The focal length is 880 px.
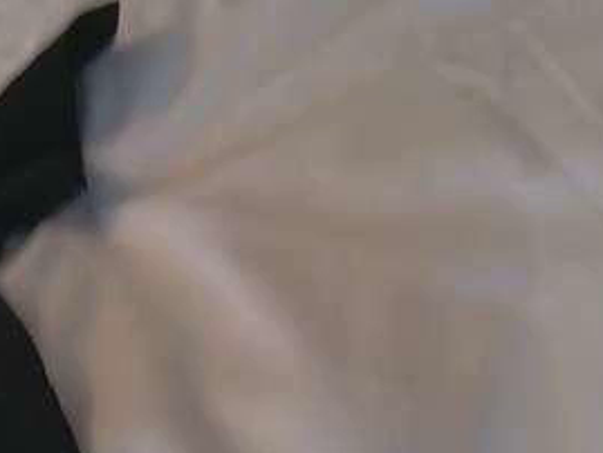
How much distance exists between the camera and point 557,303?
26.6 centimetres

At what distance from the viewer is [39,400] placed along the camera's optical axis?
0.975 ft

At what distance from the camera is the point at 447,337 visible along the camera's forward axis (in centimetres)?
27.1

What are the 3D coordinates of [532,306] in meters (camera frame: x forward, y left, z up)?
(0.268, -0.067, -0.024)

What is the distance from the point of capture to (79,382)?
0.308 m

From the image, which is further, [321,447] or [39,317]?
[39,317]

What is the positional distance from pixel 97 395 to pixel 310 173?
0.119 m

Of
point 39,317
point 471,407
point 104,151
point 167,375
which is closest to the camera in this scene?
point 471,407

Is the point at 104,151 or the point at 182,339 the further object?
the point at 104,151

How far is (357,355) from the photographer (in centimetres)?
27.7

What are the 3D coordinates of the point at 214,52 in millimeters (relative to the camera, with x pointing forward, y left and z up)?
(447, 44, 86)

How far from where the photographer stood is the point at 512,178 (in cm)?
30.6

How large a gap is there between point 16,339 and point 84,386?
4.1 centimetres

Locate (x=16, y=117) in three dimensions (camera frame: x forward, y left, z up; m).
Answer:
(0.421, 0.138, 0.053)

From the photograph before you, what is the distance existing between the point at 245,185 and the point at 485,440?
0.157 meters

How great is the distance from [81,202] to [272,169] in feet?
0.333

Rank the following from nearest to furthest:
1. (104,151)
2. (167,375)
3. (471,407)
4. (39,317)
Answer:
(471,407) < (167,375) < (39,317) < (104,151)

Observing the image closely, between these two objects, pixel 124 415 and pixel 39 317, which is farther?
pixel 39 317

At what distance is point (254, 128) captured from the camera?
0.385 metres

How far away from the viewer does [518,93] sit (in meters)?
0.335

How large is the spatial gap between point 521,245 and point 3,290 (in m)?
0.215

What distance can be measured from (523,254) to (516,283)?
0.037 feet

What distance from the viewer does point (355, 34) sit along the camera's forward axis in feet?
1.326
